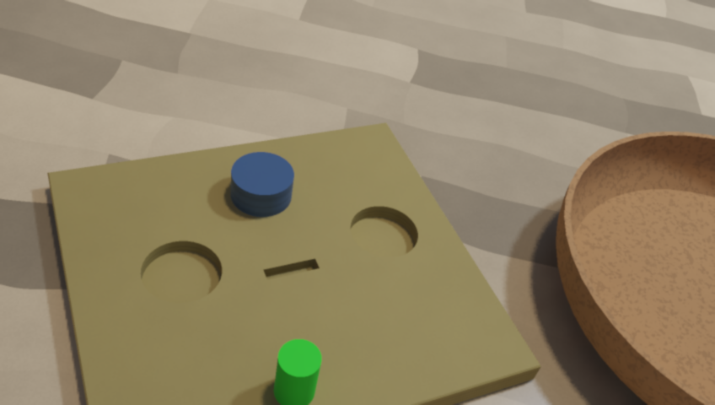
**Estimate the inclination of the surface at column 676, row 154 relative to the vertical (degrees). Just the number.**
12

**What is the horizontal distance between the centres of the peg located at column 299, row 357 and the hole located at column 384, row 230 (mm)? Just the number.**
75

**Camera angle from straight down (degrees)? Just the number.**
45

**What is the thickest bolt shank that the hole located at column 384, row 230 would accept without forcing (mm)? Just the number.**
26

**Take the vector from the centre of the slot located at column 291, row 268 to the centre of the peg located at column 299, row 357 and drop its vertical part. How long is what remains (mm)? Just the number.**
47

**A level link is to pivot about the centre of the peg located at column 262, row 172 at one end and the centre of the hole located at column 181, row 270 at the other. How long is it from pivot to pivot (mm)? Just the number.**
46

